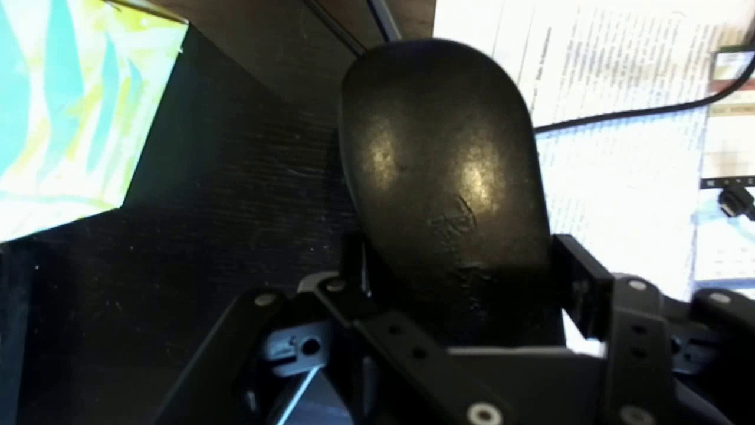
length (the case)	11 cm.
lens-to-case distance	15 cm.
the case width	7 cm.
